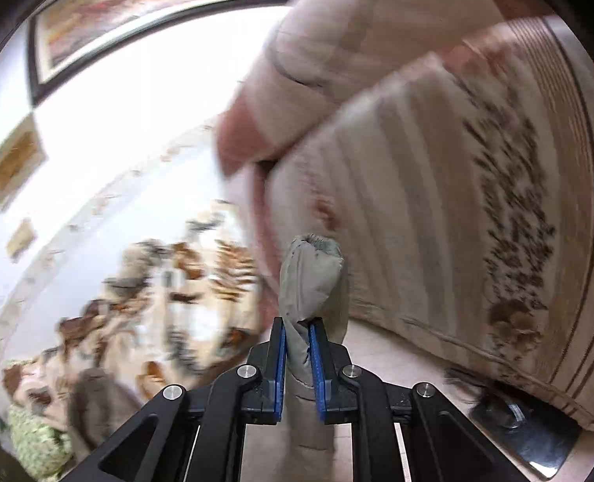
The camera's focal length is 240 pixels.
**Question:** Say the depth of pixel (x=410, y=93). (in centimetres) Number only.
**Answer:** 14.5

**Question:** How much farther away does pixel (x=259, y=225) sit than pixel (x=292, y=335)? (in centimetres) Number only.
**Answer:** 45.2

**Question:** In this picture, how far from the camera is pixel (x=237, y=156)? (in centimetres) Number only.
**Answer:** 59.9

